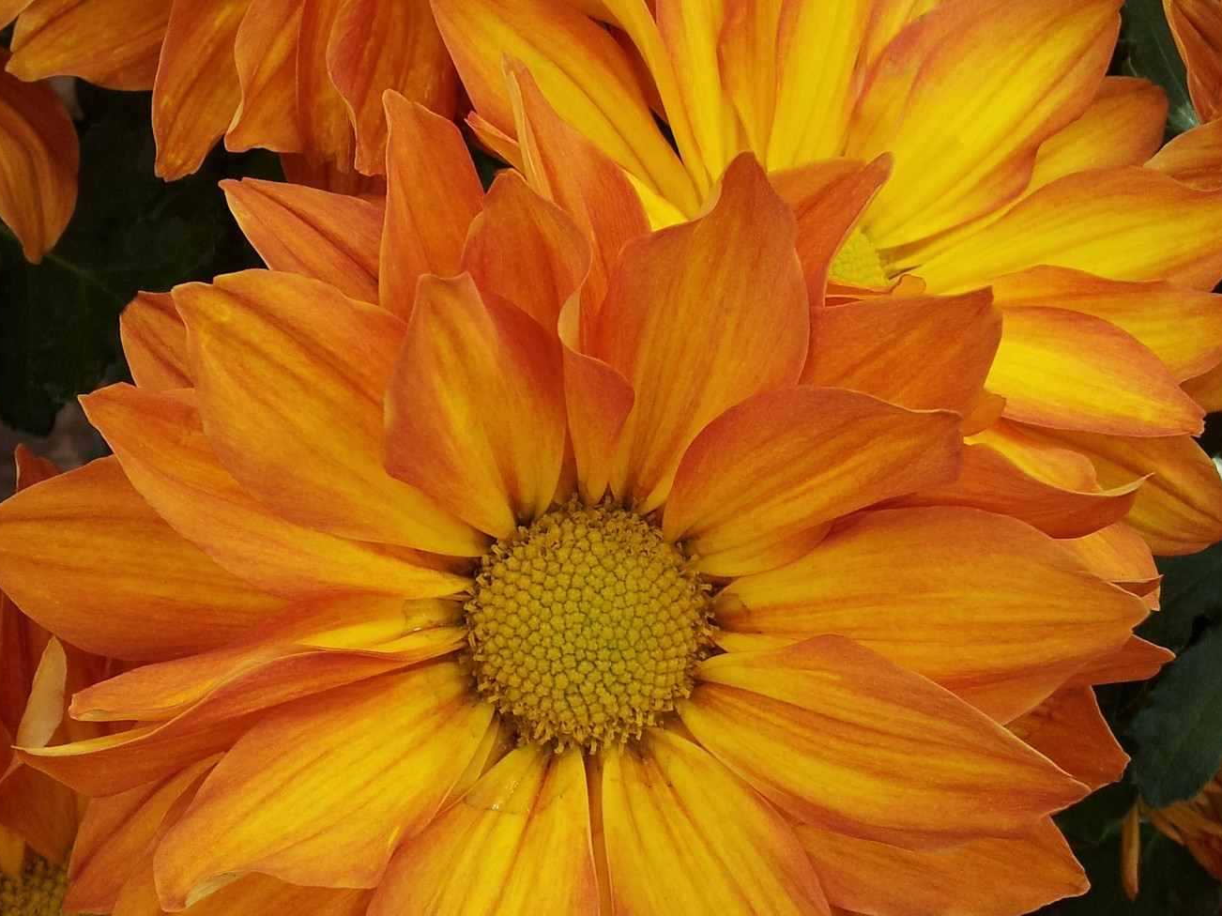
the orange chrysanthemum flower at (568, 648) observed depth (inches) ... 5.8
the petal with orange tip at (943, 601) depth (inches) ... 5.3
viewer distance to the flower disc floret at (586, 628) (inches) ... 5.8
distance from the orange chrysanthemum flower at (568, 648) to the petal with orange tip at (943, 601) (inches) ... 1.0
d(the flower disc floret at (586, 628), pixel (947, 603)) (inches) ... 1.0
